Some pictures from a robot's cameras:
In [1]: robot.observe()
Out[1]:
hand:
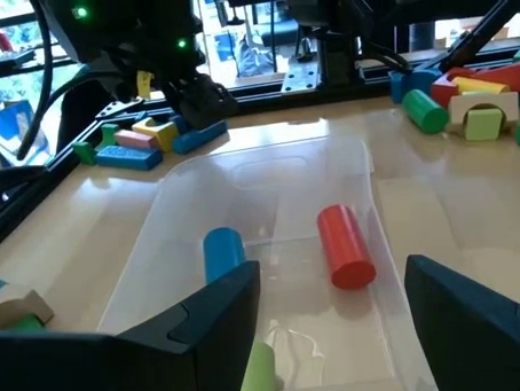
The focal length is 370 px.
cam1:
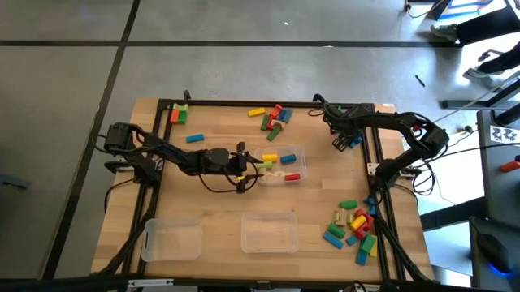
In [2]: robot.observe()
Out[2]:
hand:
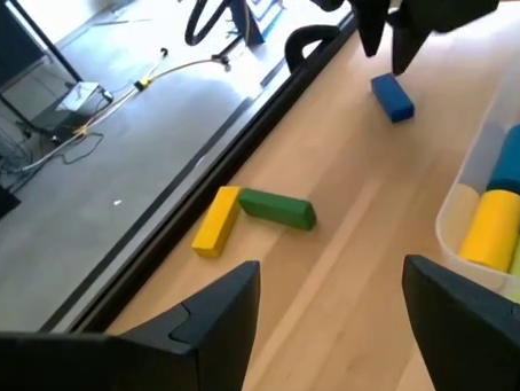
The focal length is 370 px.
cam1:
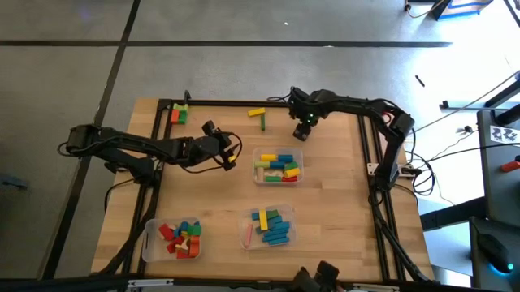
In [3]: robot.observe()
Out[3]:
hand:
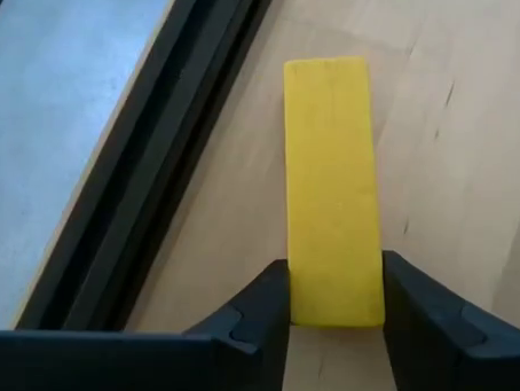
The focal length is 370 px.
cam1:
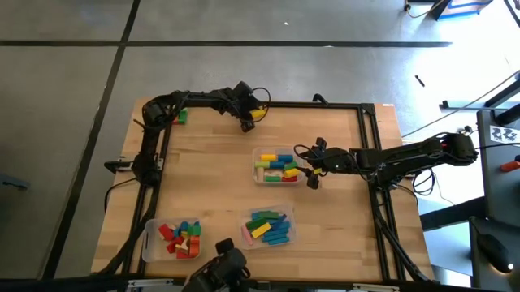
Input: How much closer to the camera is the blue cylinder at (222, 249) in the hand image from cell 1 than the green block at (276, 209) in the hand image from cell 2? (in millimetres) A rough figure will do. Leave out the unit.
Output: 72
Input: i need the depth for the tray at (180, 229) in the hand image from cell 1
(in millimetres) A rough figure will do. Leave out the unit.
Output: 344
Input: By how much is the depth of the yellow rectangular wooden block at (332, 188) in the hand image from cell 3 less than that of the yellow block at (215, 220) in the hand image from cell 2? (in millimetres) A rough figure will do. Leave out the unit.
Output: 256
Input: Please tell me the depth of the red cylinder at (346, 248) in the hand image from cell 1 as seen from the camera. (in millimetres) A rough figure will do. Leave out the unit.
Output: 242
